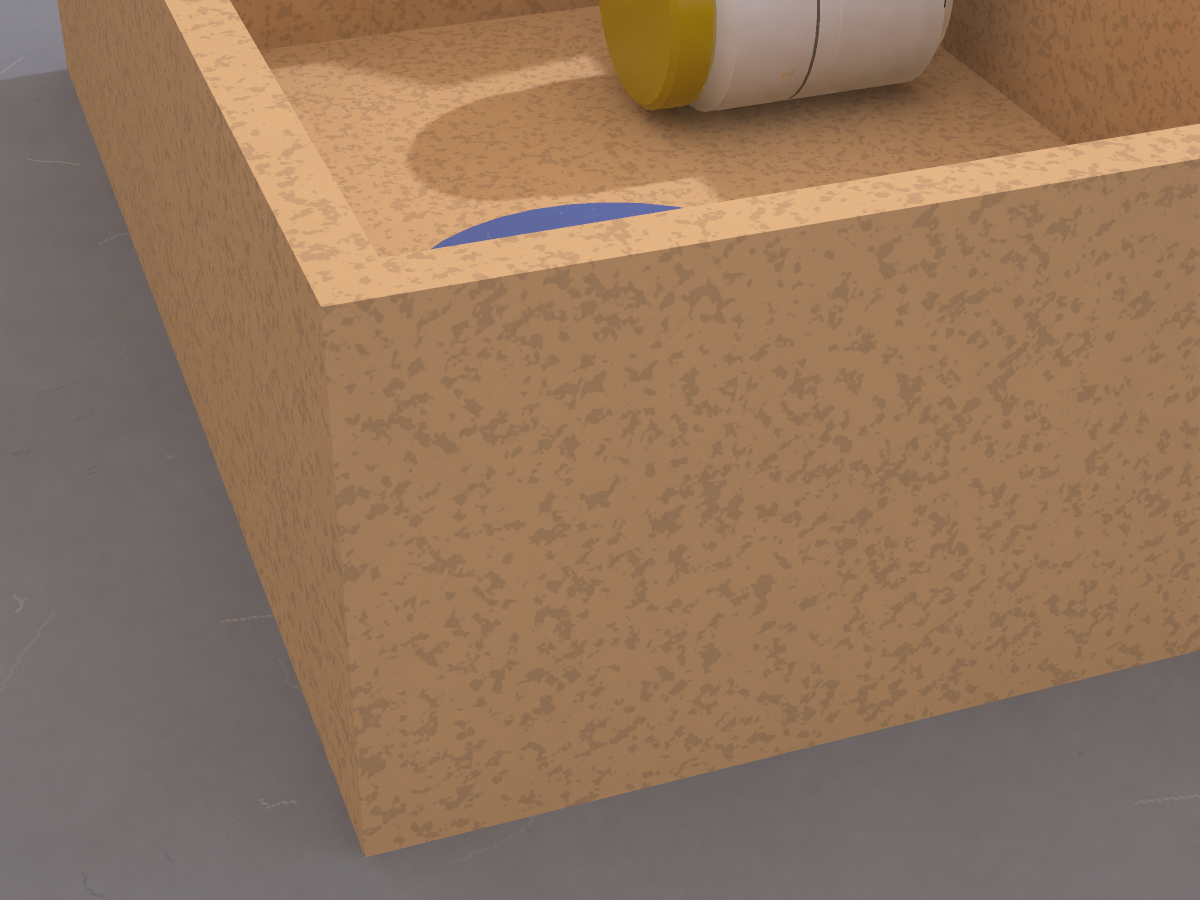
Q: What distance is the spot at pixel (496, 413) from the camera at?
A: Maybe 352 mm.
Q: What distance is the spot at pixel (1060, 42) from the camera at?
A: Maybe 648 mm.
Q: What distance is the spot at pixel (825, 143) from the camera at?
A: Maybe 655 mm.
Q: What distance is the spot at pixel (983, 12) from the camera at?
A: Maybe 689 mm.
